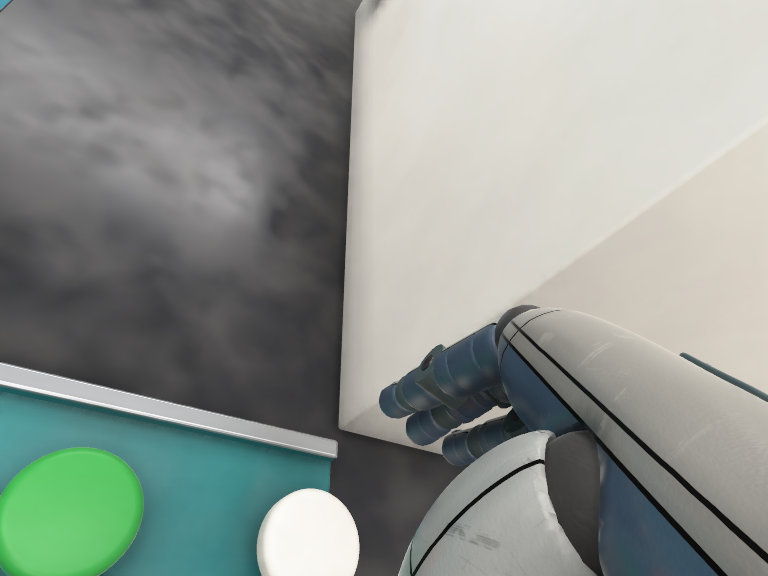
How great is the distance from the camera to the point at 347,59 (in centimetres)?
60.3

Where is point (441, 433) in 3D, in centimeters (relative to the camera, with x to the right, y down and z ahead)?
(2.2, 5.7, 19.8)

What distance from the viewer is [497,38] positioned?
31.2cm

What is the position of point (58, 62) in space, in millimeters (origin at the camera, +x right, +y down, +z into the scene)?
(-225, -156, 349)

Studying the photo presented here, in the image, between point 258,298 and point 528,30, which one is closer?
point 528,30

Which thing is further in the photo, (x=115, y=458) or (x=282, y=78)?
(x=282, y=78)

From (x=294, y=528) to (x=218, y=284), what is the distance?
0.17m

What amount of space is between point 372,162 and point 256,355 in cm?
20.0

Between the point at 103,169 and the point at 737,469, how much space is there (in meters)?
0.36

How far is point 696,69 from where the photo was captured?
0.581 ft

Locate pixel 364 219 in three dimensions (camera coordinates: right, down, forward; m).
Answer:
(-0.015, -0.054, 0.397)

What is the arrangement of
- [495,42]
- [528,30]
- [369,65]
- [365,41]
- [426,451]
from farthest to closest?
[365,41] → [369,65] → [426,451] → [495,42] → [528,30]

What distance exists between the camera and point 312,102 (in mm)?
506

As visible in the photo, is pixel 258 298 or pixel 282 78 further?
pixel 282 78

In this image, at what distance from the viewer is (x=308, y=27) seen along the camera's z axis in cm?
59.1

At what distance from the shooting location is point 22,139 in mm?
301

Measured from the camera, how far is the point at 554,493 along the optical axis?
0.07 metres

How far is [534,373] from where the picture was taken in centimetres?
10.0

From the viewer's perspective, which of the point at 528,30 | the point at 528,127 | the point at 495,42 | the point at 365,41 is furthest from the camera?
the point at 365,41

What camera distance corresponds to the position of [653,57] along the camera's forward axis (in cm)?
19.6

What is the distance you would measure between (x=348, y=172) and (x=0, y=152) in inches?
10.41

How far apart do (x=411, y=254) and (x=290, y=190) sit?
0.496ft

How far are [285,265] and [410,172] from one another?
0.11m
